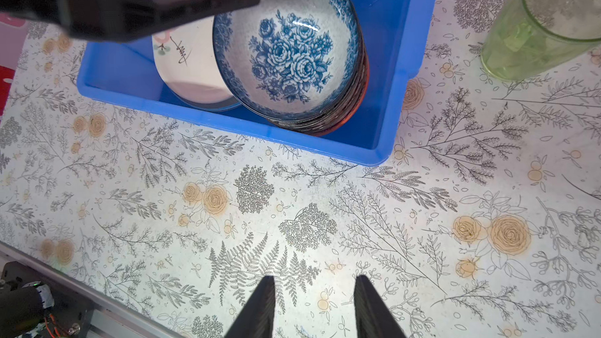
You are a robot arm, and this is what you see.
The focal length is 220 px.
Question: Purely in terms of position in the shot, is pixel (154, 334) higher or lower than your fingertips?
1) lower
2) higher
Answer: 1

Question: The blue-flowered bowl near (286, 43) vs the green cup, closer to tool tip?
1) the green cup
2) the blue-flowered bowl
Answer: 2

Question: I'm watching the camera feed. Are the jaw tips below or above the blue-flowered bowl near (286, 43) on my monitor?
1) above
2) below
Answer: 2

